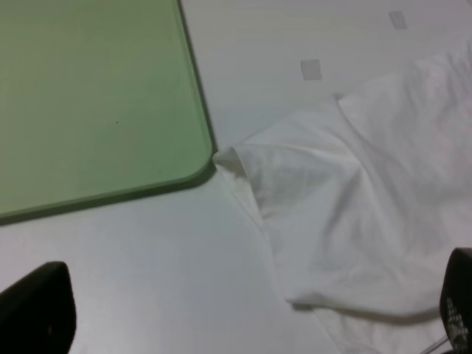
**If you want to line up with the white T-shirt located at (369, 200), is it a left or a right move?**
right

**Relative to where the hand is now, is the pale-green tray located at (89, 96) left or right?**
left

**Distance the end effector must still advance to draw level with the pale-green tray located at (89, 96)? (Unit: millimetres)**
348 millimeters

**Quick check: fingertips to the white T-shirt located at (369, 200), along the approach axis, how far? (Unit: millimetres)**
257 millimeters

